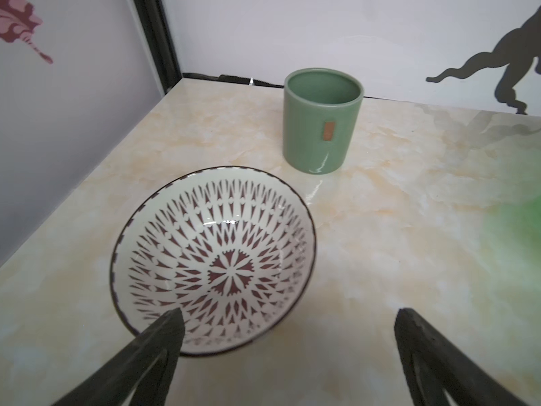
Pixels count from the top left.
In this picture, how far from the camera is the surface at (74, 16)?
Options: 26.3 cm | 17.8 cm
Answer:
26.3 cm
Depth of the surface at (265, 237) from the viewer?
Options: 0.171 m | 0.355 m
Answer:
0.171 m
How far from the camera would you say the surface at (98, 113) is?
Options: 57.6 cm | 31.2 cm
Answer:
31.2 cm
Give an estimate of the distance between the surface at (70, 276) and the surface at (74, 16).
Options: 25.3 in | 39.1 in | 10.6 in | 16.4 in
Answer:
10.6 in
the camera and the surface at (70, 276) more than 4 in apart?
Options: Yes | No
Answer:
Yes
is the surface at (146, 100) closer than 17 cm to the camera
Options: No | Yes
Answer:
No
